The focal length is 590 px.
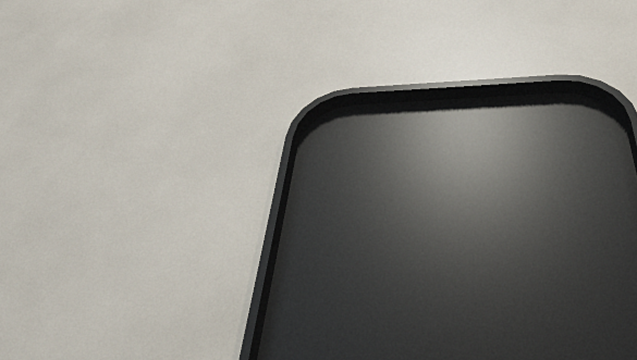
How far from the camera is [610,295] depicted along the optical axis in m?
0.179

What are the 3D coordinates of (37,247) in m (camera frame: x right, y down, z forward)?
(-0.114, 0.028, 0.250)

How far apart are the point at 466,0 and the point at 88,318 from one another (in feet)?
0.704

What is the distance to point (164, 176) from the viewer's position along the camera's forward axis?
0.257 m

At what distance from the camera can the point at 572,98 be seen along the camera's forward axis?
22.7 cm

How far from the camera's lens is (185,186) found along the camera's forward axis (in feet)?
0.824

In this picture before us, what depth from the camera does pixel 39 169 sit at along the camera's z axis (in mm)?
278

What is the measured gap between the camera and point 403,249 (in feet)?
0.674

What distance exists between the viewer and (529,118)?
22.6 centimetres

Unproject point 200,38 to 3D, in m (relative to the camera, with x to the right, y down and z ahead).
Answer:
(-0.060, -0.073, 0.309)

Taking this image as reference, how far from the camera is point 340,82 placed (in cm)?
26.7
